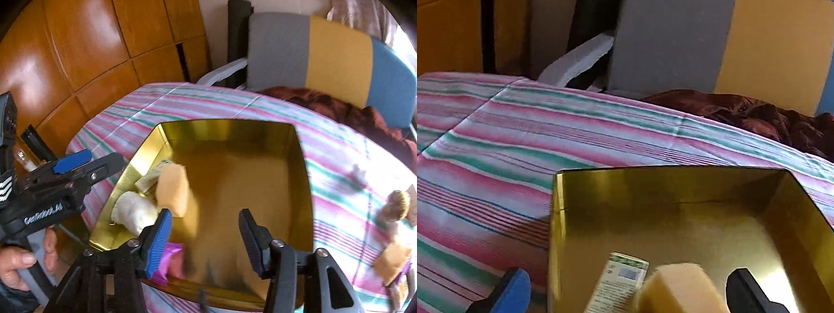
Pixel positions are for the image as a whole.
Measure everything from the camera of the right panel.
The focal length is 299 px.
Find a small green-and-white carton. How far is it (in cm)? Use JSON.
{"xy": [616, 294], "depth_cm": 21.0}
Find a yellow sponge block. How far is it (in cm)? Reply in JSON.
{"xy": [684, 308], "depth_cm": 17.9}
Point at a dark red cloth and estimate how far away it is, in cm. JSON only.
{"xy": [798, 126], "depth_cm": 79.3}
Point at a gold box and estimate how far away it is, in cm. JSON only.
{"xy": [811, 228], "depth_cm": 28.8}
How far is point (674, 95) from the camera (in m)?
0.762
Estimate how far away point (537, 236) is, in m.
0.285
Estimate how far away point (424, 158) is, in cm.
34.8
